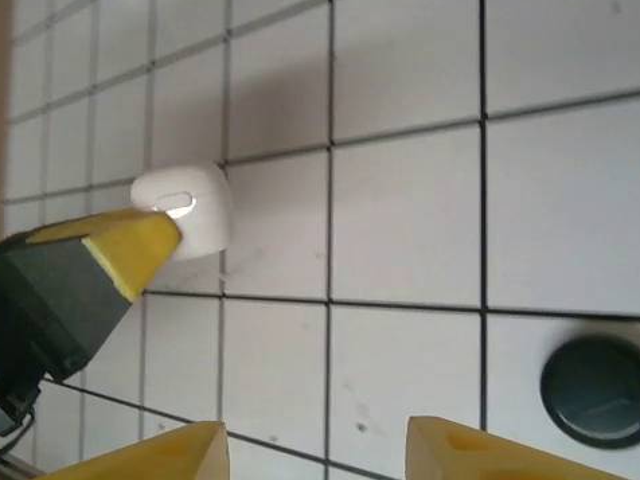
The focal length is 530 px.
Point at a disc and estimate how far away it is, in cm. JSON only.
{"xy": [603, 389], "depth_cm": 22.3}
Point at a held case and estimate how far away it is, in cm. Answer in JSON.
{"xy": [187, 205], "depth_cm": 23.4}
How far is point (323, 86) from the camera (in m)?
0.348
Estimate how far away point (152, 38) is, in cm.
47.3
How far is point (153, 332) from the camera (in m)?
0.452
